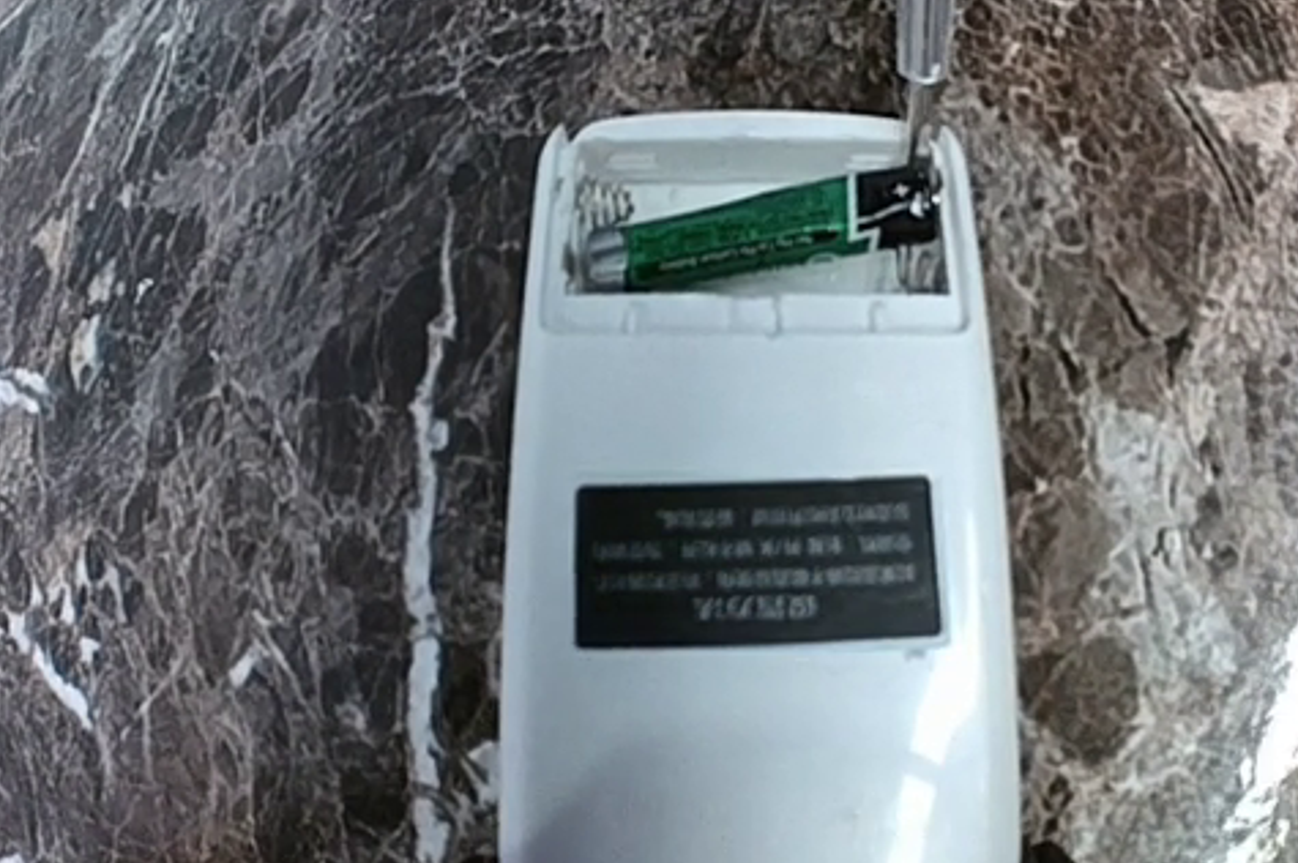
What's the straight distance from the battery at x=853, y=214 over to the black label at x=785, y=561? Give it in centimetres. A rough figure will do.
4
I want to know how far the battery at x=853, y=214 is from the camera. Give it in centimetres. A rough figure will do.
11
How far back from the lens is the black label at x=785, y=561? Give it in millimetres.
92
